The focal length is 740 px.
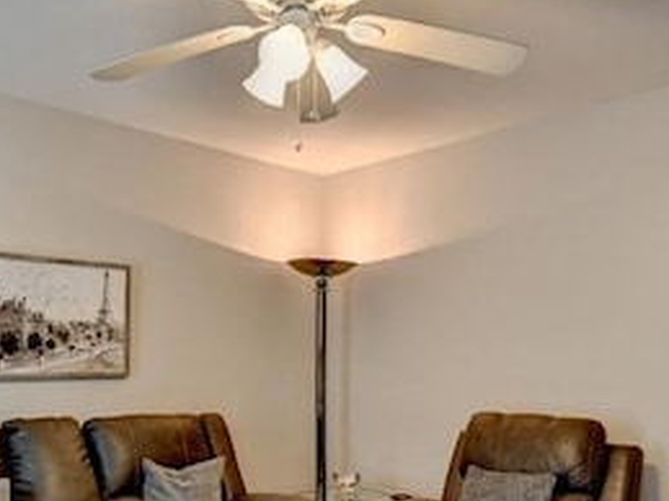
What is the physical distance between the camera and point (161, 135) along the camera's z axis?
4041 millimetres

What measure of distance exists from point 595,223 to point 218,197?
80.0 inches

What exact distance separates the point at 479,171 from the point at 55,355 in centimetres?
233

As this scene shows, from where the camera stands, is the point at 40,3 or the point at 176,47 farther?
the point at 40,3

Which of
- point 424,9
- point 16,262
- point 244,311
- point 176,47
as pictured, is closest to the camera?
point 176,47

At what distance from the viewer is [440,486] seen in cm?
396

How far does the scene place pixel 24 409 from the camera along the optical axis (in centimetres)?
335

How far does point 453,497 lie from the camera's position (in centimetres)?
330

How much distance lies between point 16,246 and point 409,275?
6.78ft

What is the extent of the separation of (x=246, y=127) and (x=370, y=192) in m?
0.98

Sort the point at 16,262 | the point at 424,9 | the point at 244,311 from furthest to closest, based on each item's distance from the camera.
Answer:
the point at 244,311 → the point at 16,262 → the point at 424,9

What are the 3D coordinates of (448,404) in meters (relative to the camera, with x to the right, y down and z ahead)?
(0.62, 0.85, 3.97)

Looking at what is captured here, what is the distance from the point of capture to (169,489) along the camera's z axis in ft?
10.2

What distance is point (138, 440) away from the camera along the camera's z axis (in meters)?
3.29

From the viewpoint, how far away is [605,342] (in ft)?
11.1

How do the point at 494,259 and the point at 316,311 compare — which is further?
the point at 316,311

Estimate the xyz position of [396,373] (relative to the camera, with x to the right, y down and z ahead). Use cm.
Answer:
(36, 73, 426)

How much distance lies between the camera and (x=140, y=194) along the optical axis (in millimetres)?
3922

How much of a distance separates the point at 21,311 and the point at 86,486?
885 millimetres

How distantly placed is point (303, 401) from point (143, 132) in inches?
71.2

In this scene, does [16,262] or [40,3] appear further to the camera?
[16,262]

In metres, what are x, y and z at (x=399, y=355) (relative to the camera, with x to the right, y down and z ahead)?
(0.38, 0.62, 4.26)

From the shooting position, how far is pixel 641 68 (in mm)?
3151
